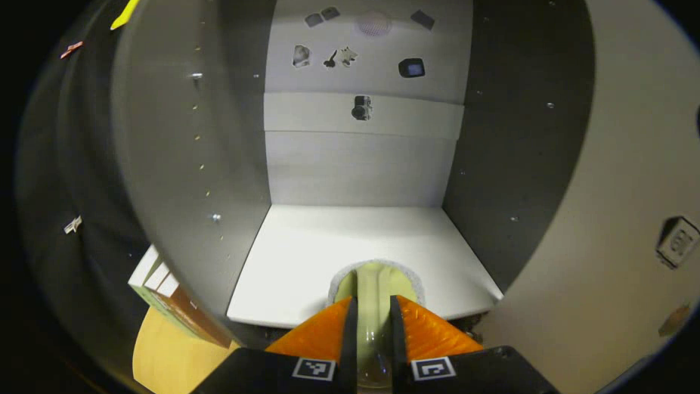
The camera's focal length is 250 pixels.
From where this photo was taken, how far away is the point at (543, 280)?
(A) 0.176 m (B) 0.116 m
A
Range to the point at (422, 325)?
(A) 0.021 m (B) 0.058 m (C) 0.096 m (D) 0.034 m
C
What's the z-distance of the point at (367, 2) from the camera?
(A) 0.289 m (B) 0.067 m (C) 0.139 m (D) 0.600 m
A
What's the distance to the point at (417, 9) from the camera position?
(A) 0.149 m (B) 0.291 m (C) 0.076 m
B
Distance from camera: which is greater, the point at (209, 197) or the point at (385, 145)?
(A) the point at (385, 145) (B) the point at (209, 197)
A
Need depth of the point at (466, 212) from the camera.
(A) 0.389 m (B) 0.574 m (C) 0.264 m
A
